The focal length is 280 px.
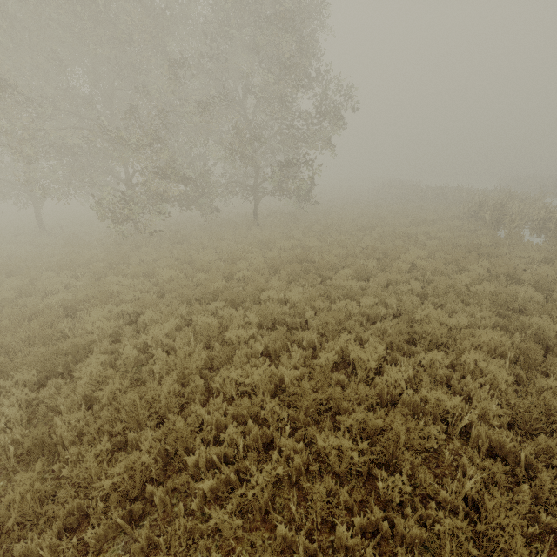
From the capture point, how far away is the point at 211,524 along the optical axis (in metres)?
2.91

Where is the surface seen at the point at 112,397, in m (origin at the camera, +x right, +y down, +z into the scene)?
(-2.80, 2.01, 4.71)

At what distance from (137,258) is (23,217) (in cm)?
2125

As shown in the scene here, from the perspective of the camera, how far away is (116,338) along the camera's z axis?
6887mm

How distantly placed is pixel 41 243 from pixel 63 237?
41.7 inches

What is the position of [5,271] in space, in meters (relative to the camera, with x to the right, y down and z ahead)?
(-10.36, -0.28, 10.58)

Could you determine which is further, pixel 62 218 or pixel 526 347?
pixel 62 218

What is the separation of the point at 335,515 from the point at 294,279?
280 inches

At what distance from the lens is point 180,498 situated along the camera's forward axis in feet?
11.5

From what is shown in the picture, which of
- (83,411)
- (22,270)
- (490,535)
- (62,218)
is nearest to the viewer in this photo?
(490,535)

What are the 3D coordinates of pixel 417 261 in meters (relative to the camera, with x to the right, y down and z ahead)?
(4.98, -0.61, 9.99)

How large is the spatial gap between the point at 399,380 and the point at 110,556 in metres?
4.34

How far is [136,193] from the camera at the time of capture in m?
13.9

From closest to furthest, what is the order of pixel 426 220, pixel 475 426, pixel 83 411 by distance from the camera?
pixel 475 426 < pixel 83 411 < pixel 426 220

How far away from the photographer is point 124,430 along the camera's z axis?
14.6 feet

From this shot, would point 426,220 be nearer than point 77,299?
No

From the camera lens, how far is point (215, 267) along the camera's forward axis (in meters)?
10.7

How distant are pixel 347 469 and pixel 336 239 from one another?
1124 cm

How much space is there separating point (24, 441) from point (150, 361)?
208 centimetres

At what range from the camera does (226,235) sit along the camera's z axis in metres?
15.1

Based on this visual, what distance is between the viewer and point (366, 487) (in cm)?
355

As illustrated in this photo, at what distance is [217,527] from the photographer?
10.5ft
